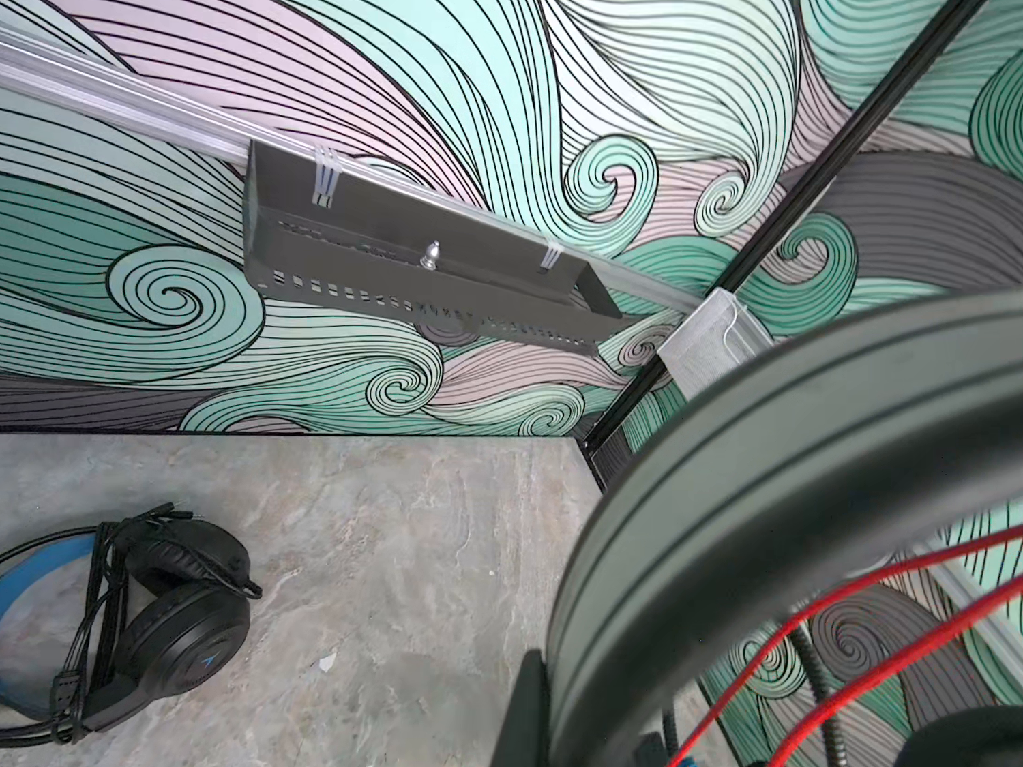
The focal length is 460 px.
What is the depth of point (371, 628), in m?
0.573
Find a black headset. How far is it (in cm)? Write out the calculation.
Position in the image: (161, 652)
Edges: (43, 537), (117, 723)
Span in the image = √((117 − 43)² + (723 − 537)²) = 200 px
Physical span ≈ 17.9 cm
Distance = focal length × physical span ÷ span in the image = 460 × 17.9 ÷ 200 = 41.2 cm
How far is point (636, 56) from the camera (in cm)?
50.9
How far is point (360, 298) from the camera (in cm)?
41.1
